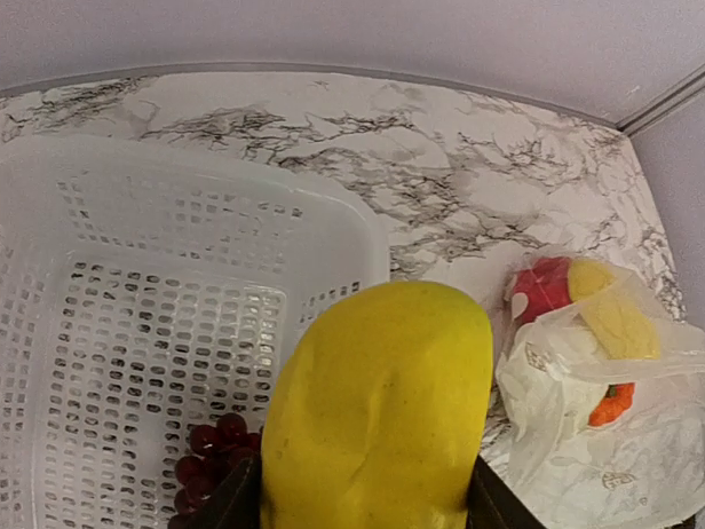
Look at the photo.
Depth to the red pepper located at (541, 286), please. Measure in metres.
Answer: The z-distance from the camera to the red pepper located at (541, 286) is 0.323 metres.
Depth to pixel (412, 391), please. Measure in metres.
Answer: The z-distance from the camera to pixel (412, 391) is 0.077 metres.
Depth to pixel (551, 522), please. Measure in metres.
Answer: The z-distance from the camera to pixel (551, 522) is 0.317 metres.
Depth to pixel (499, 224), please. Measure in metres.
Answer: The z-distance from the camera to pixel (499, 224) is 0.400 metres.
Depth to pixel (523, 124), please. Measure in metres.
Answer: The z-distance from the camera to pixel (523, 124) is 0.476 metres.
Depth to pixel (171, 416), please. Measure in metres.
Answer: The z-distance from the camera to pixel (171, 416) is 0.244 metres.
